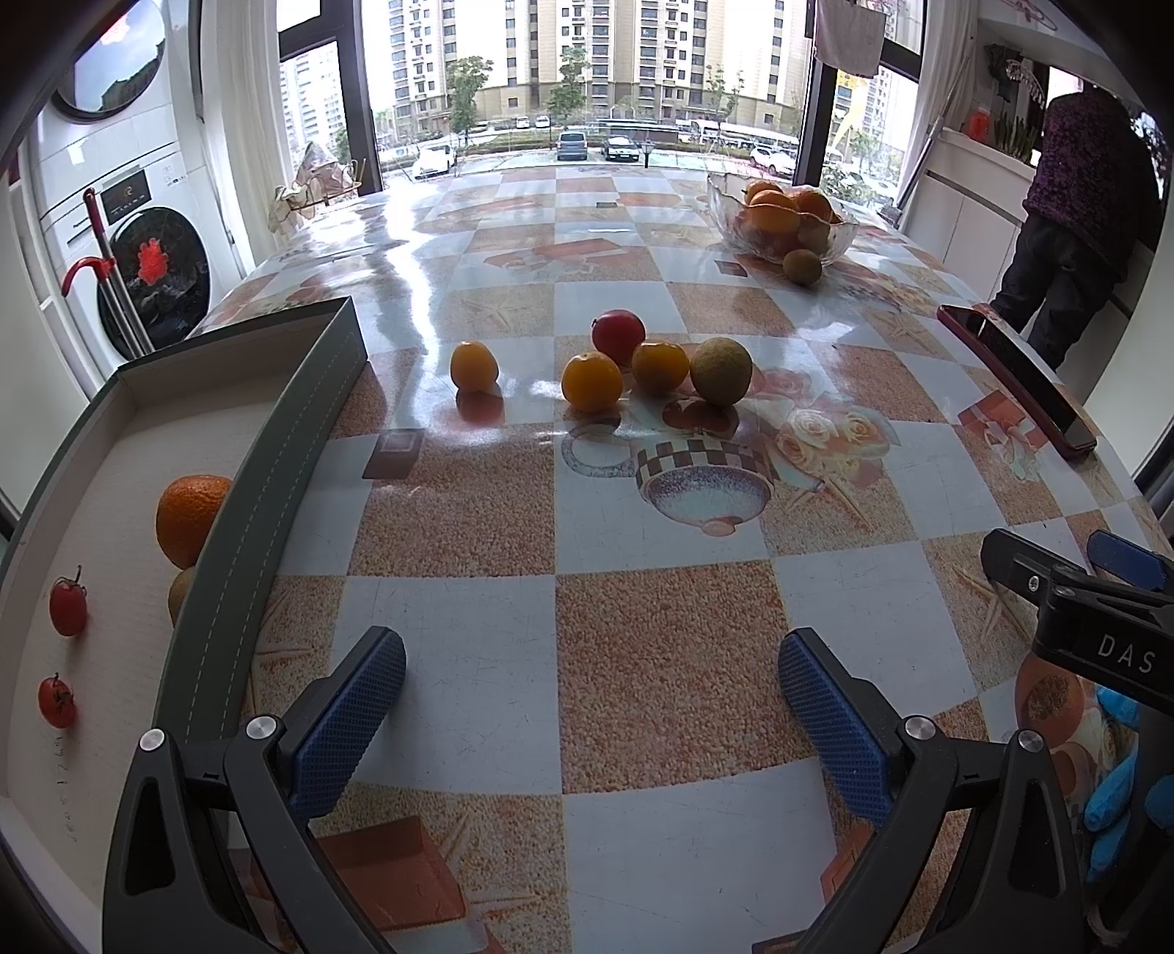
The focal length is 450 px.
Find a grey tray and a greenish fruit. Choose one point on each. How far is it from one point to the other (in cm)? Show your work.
Grey tray: pixel (287, 470), depth ≈ 13.4 cm
Greenish fruit: pixel (722, 370), depth ≈ 16.2 cm
Offset in the image plane ≈ 16.2 cm
Depth offset = 16.2 − 13.4 = 2.8 cm
Distance = √(offset in the image plane² + depth offset²) = √(16.2² + 2.8²) = 16.4 cm
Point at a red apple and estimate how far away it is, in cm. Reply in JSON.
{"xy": [618, 332], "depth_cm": 18.1}
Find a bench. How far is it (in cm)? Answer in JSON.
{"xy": [660, 630], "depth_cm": 11.9}
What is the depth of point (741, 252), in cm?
29.6
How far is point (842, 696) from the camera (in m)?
0.076
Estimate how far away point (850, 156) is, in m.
1.385
